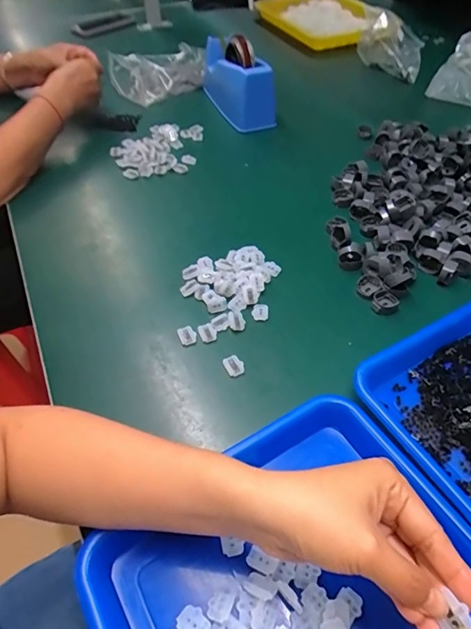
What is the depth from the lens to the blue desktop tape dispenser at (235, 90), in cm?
76.3
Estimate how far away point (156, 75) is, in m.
0.85
